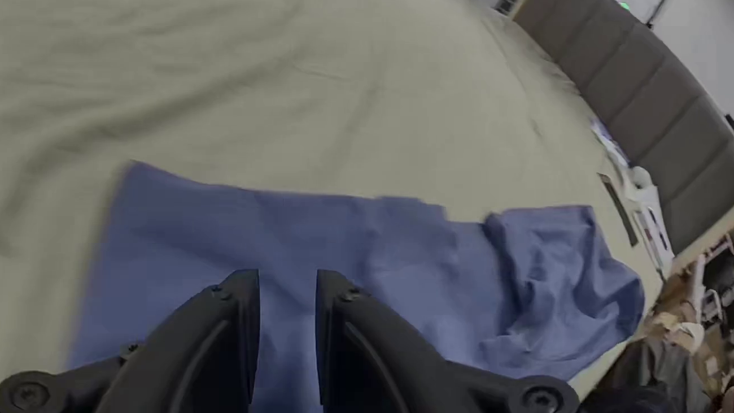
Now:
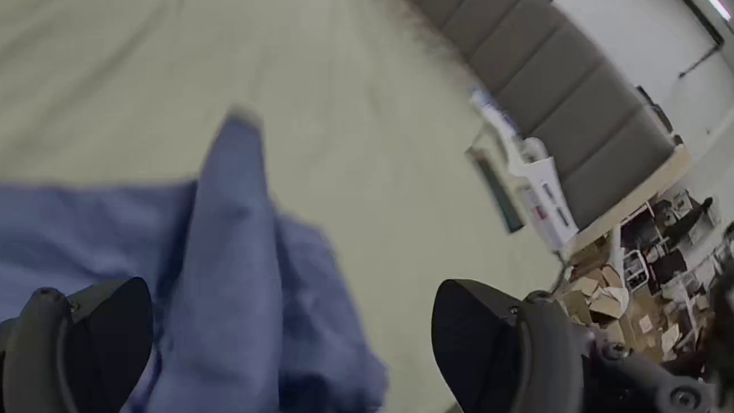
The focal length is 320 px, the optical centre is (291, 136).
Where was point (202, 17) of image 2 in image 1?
[415, 52]
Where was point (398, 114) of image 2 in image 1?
[552, 142]
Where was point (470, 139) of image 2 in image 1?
[598, 164]
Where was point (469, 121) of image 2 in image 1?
[595, 148]
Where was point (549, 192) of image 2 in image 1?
[653, 217]
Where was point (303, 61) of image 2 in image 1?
[488, 94]
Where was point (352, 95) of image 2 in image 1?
[523, 125]
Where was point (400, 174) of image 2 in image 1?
[564, 191]
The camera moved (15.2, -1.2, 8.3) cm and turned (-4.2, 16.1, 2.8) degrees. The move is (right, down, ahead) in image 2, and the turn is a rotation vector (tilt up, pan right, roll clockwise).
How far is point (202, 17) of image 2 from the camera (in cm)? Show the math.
In image 1: (415, 52)
Lens distortion: too large to triangulate
Depth by eye ≈ 35.9 cm
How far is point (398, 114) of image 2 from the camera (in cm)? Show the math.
In image 1: (552, 142)
Lens distortion: too large to triangulate
Depth by eye ≈ 44.9 cm
